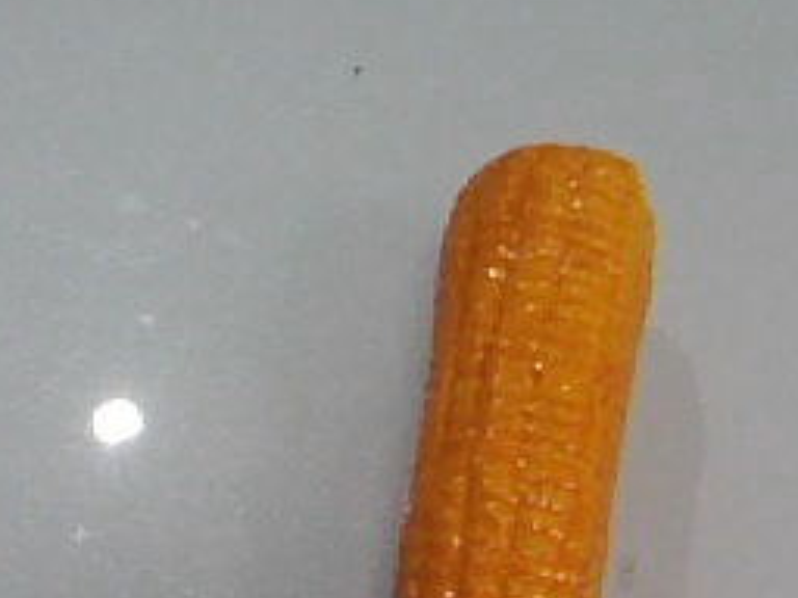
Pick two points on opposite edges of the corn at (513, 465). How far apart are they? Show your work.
True size ≈ 3.8 cm
Endpoints: (417, 452), (615, 480)
Size in pixels = √((615 - 417)² + (480 - 452)²) = 200 px
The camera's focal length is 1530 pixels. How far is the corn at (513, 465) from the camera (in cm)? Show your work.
Distance from the camera = focal length × true size / size in pixels = 1530 × 3.8 / 200 = 29.1 cm
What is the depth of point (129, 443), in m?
0.334
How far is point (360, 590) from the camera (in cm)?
31.5
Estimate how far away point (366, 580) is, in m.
0.316
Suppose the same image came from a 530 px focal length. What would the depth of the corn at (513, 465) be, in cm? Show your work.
Distance from the camera = focal length × true size / size in pixels = 530 × 3.8 / 200 = 10.1 cm
